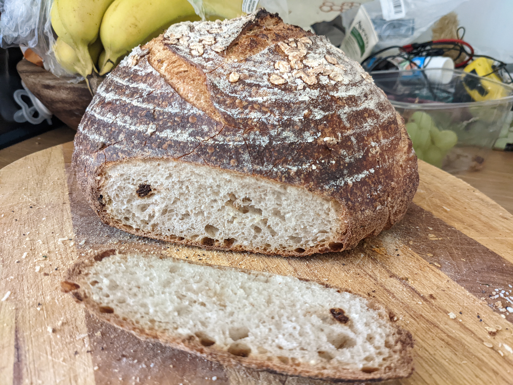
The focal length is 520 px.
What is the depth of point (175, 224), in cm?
32.9
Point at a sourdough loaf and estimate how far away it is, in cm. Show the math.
Position in the image: (244, 143)
Edge pixels: (80, 125), (414, 158)
Apparent size = √((414 - 80)² + (158 - 125)²) = 336 px
Physical size ≈ 20.2 cm
Depth = focal length · physical size / apparent size = 520 · 20.2 / 336 = 31.3 cm
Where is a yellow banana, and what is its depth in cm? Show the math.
Position in the image: (71, 55)
Edge pixels: (55, 56), (100, 51)
Apparent size = √((100 - 55)² + (56 - 51)²) = 45 px
Physical size ≈ 3.6 cm
Depth = focal length · physical size / apparent size = 520 · 3.6 / 45 = 41.6 cm
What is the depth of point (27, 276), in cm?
29.8
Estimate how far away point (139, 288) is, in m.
0.281
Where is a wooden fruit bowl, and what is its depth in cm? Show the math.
Position in the image: (56, 93)
Edge pixels: (17, 64), (83, 113)
Apparent size = √((83 - 17)² + (113 - 64)²) = 82 px
Physical size ≈ 6.9 cm
Depth = focal length · physical size / apparent size = 520 · 6.9 / 82 = 43.8 cm
